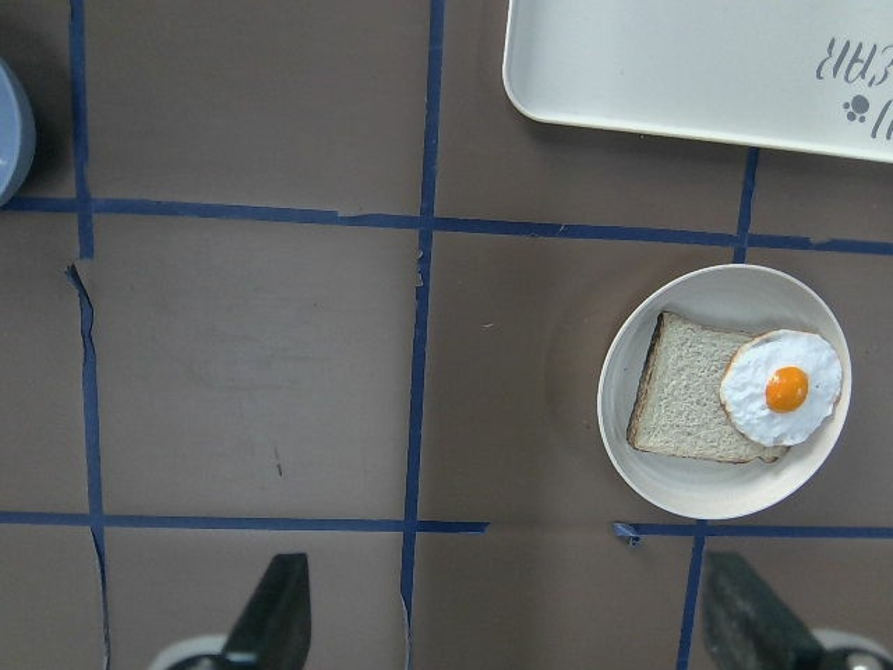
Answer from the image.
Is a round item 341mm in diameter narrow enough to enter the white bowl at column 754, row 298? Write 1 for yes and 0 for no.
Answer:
0
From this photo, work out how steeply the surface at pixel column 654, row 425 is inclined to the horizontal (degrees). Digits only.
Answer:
4
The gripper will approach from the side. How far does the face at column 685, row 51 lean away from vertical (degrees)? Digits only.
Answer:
90
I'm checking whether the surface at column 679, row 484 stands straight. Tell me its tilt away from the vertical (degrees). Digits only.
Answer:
62
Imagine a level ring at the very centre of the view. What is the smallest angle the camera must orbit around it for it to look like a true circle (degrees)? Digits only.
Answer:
11
